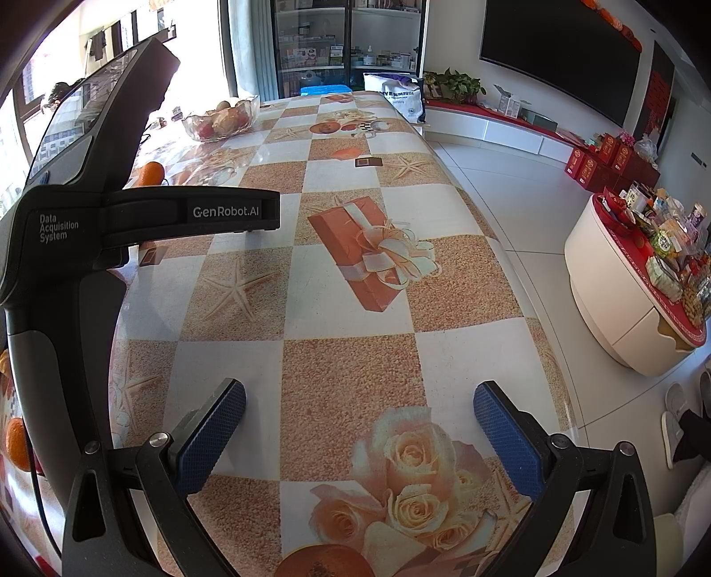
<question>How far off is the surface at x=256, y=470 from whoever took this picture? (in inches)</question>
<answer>3.6 inches</answer>
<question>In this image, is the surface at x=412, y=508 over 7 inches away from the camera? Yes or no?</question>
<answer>no</answer>
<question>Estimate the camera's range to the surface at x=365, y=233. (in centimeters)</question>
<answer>17.2 centimeters</answer>
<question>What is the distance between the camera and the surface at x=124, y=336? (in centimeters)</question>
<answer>12.3 centimeters</answer>
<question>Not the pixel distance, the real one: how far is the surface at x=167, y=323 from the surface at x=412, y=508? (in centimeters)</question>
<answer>15.5 centimeters</answer>
